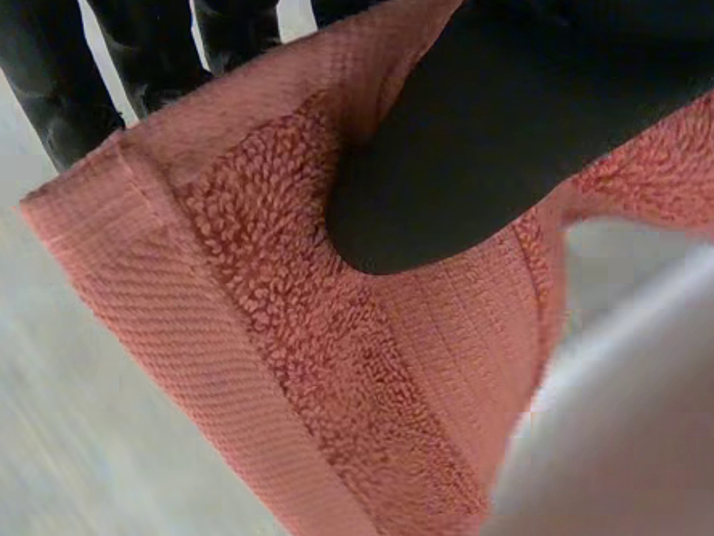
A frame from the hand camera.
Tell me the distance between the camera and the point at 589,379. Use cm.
53.6 cm.
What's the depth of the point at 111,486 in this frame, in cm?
55.4 cm.
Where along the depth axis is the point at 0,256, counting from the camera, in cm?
55.2 cm.
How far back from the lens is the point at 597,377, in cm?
53.0 cm.
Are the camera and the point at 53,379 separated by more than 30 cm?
Yes.
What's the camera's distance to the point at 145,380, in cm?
56.7 cm.
